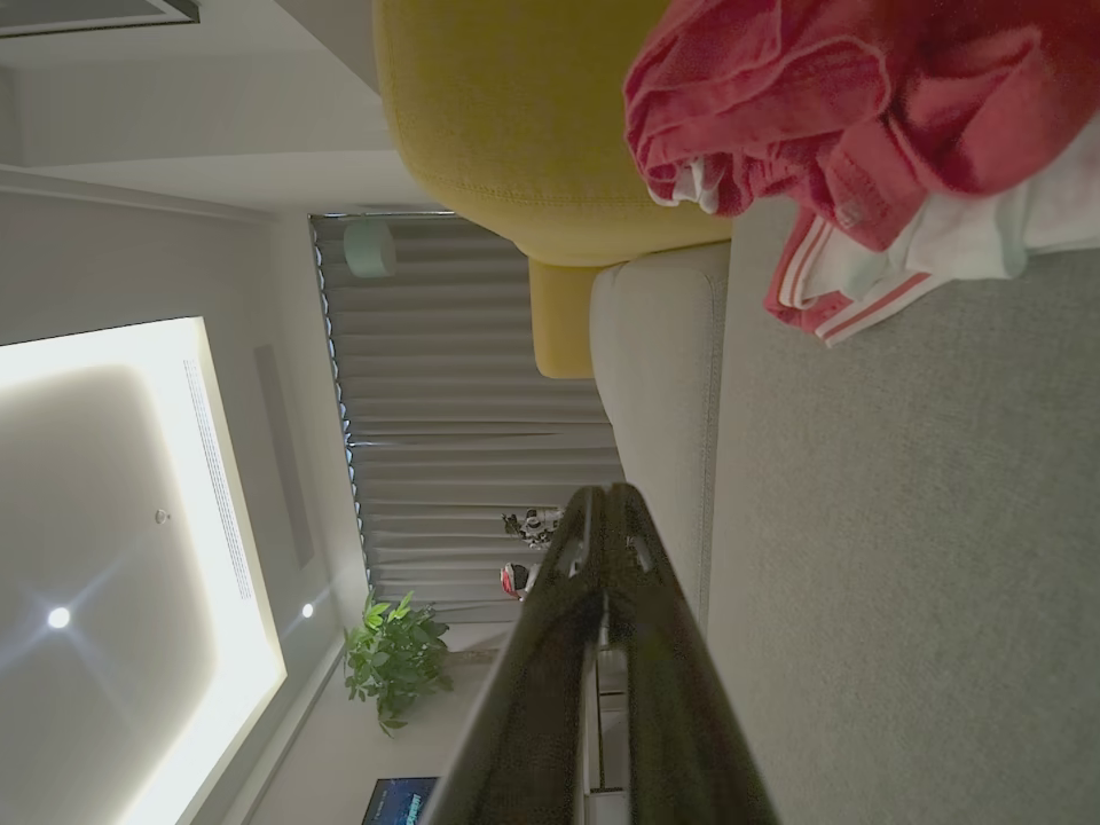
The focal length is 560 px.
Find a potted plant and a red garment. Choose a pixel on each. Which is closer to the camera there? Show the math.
Potted plant: pixel (394, 645), depth ≈ 361.3 cm
Red garment: pixel (847, 104), depth ≈ 13.2 cm
Depths: 13.2 < 361.3
Closer to the camera: red garment
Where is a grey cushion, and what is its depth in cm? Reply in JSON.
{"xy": [1020, 637], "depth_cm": 14.9}
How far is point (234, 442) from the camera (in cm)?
324.5
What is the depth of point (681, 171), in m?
0.204
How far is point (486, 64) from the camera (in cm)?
48.7
